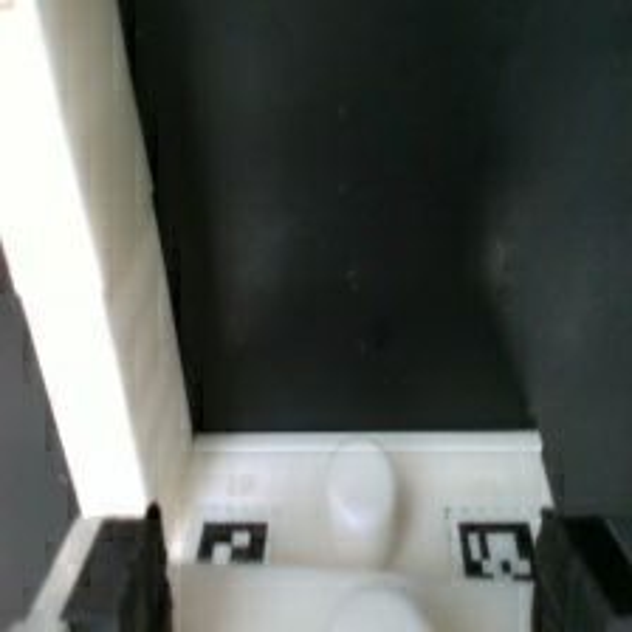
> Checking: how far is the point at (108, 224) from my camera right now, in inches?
4.2 in
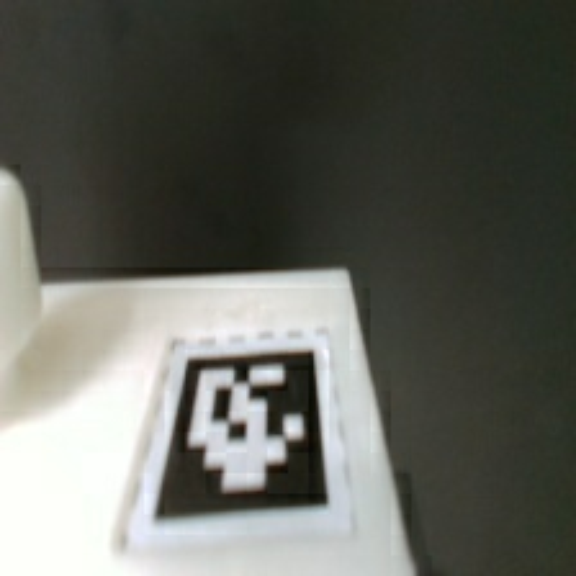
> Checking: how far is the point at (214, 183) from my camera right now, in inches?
4.9 in
